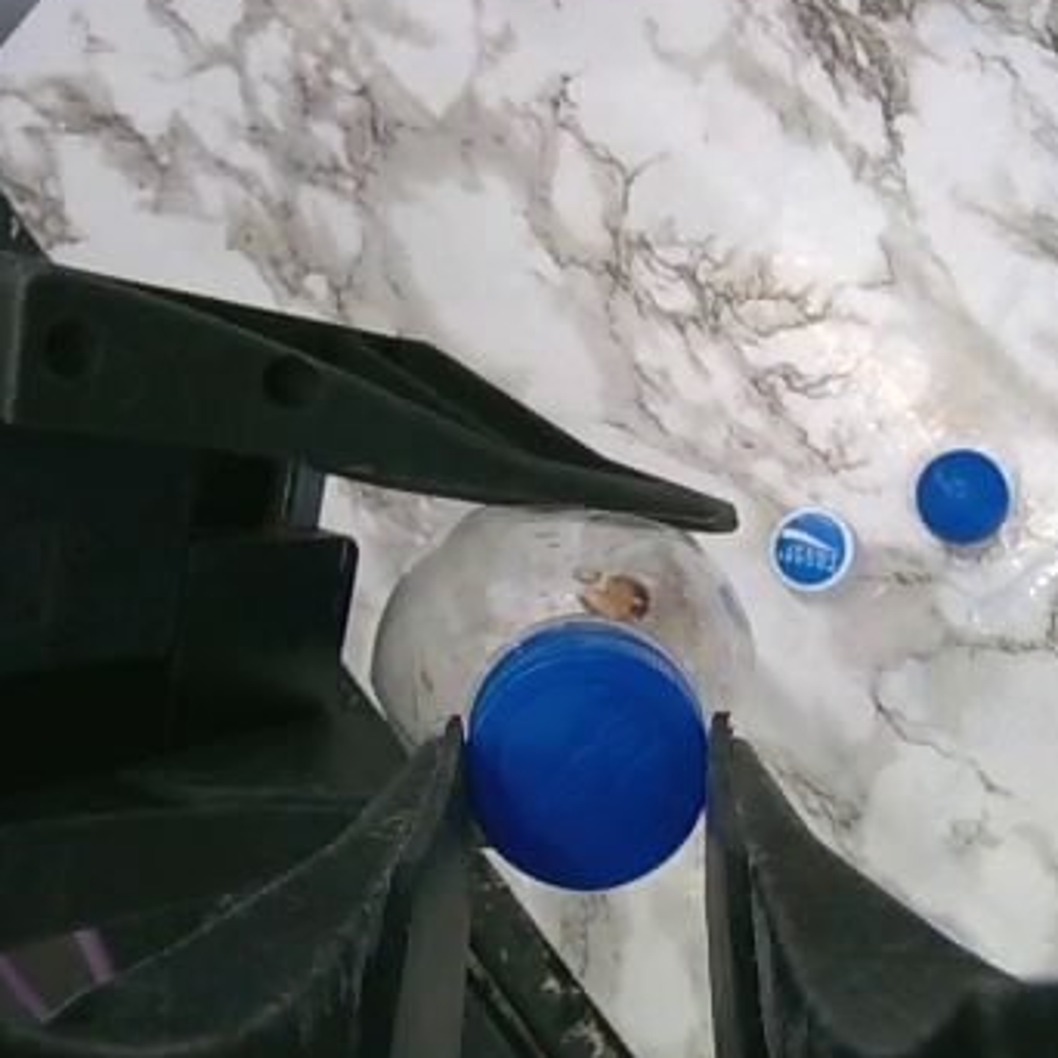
> Suppose the blue logo stays put and the bottle near (583, 641) is blown toward it. Would the bottle near (583, 641) drift to the right in the photo?
A) no
B) yes
B)
> If the bottle near (583, 641) is towed to the left on screen, is it being pulled toward the blue logo?
A) no
B) yes
A)
> Would the blue logo need a longer hook than the bottle near (583, 641) to pull it in to the camera?
A) no
B) yes
B)
